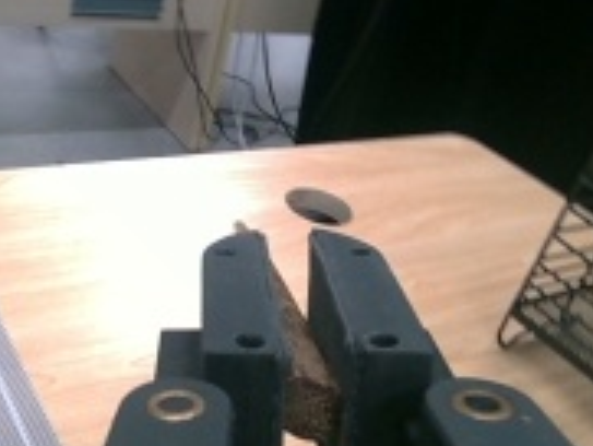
**Question:** Which is nearest the camera out of point [113, 136] and point [113, 4]?
1: point [113, 136] 2: point [113, 4]
**Answer:** 2

**Question:** How far is point [473, 244] from where the picture was taken?
1: 94.1 cm 2: 16.7 cm 3: 29.7 cm 4: 52.9 cm
**Answer:** 4

**Question:** Can you see whether point [50, 421] or point [457, 306] is farther from the camera?
1: point [457, 306] 2: point [50, 421]
**Answer:** 1

